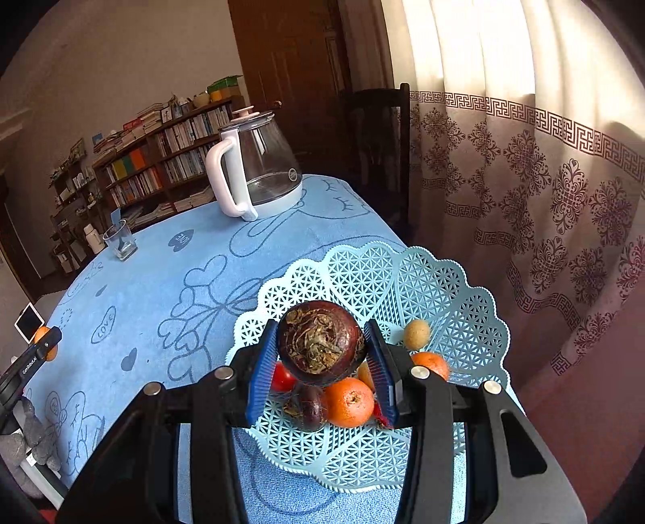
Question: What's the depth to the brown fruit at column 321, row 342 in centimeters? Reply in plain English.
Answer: In this image, the depth of the brown fruit at column 321, row 342 is roughly 9.7 cm.

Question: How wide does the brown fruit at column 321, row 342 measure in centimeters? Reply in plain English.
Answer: Side to side, the width of the brown fruit at column 321, row 342 is about 3.7 cm.

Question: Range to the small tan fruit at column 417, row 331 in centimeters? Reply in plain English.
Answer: Looking through the camera, the small tan fruit at column 417, row 331 is about 19.1 cm away.

